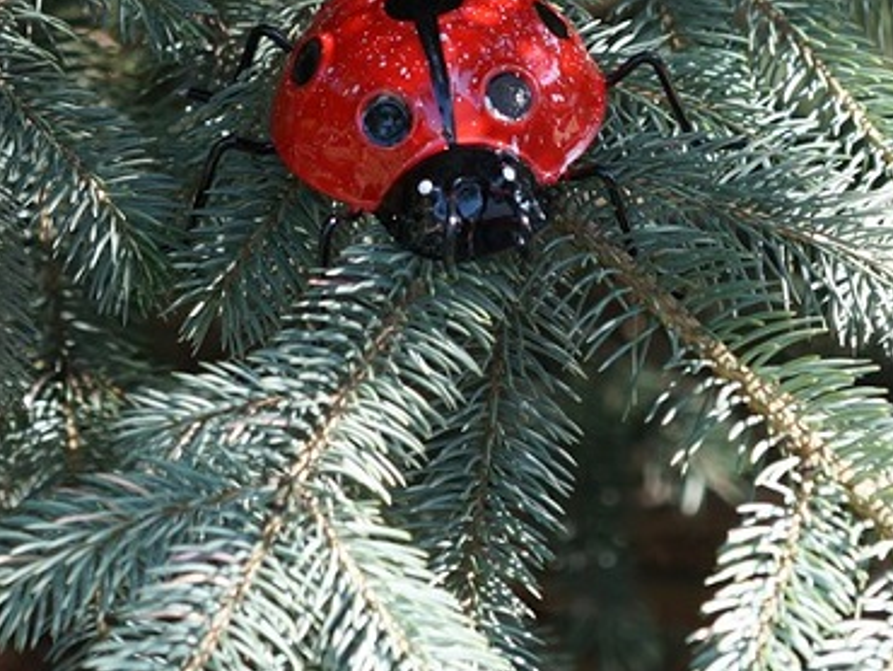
Please report the distance between the lens and the ladybug figurine.
Answer:
It's 655mm away.
How far into the scene is the surface at x=476, y=457, counting from the camera?
Answer:
Maybe 677mm.
Compute the depth of the surface at x=510, y=199 in camera coordinates.
Answer:
The depth is 643mm.
How far is the surface at x=882, y=88 from me, looking through this camera?
Answer:
736mm.
Looking at this photo, what's the depth of the surface at x=259, y=51?
Answer:
Estimated at 720mm.
